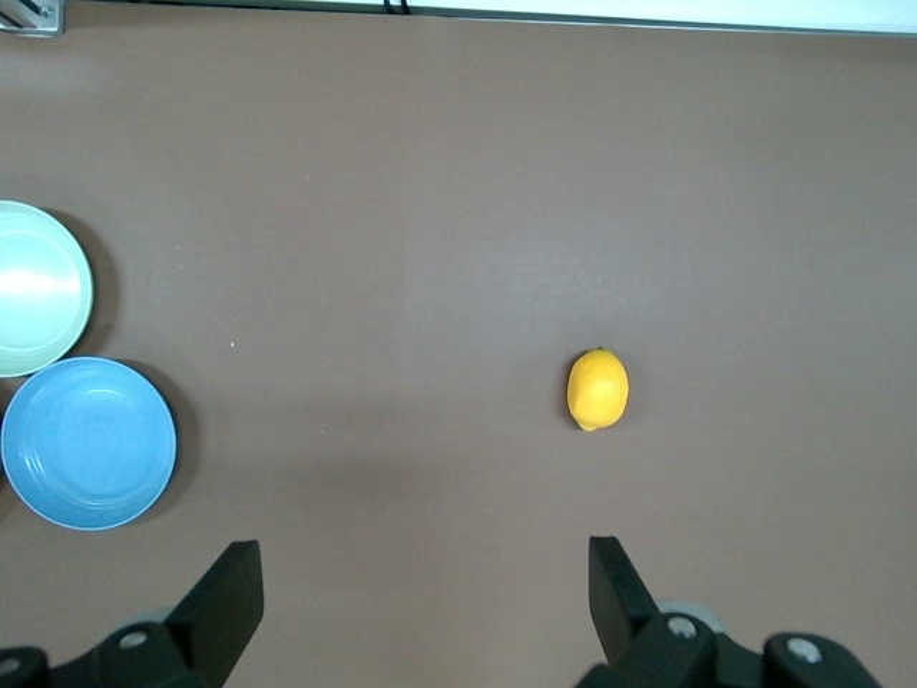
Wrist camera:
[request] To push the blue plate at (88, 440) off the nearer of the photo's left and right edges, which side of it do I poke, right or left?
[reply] Right
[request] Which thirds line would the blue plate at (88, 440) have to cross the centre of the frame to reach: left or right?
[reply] Right
